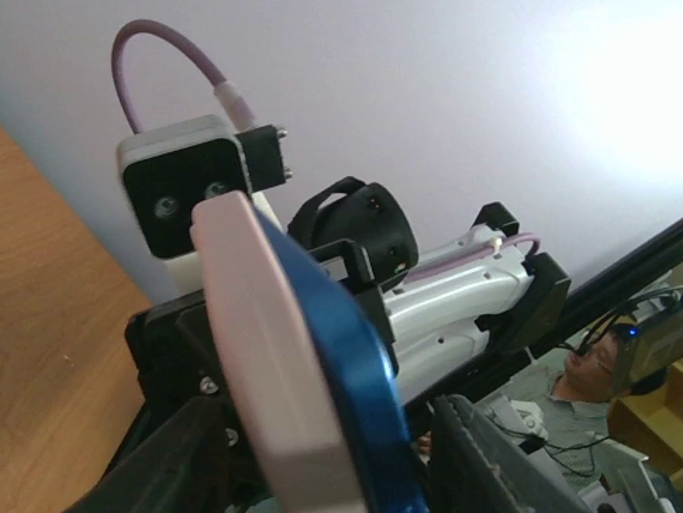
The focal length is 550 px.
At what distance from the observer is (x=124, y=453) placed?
519 millimetres

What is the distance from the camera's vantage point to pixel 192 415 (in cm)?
8.3

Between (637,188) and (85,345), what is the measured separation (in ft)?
2.462

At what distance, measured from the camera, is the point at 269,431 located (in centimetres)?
8.4

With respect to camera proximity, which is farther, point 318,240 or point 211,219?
point 318,240

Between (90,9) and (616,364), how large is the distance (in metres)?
0.837

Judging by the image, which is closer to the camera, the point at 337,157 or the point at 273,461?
the point at 273,461

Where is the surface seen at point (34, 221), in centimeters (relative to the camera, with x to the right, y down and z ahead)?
(-35.3, -4.0, 61.7)

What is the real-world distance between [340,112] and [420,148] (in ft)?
0.401

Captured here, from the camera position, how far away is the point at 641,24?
0.735m

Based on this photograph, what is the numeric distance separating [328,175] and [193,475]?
704 mm

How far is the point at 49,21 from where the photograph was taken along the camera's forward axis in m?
0.695

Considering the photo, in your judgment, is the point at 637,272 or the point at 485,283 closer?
the point at 485,283

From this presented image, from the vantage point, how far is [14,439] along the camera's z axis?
415 millimetres

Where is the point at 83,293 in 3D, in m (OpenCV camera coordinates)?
(-0.295, 0.043, 0.620)

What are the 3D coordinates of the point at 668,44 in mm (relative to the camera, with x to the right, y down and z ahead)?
(443, -288, 743)

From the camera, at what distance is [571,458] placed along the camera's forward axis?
858 mm

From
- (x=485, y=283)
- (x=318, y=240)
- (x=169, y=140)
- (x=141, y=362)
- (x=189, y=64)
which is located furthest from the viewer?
(x=189, y=64)

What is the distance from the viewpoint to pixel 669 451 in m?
3.869

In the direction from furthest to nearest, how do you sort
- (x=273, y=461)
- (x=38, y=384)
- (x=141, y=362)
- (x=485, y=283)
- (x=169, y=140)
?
(x=38, y=384) → (x=485, y=283) → (x=141, y=362) → (x=169, y=140) → (x=273, y=461)

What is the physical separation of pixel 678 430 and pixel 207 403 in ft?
15.278

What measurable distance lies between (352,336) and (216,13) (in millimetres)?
723

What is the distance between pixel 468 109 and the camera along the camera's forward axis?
2.473 feet
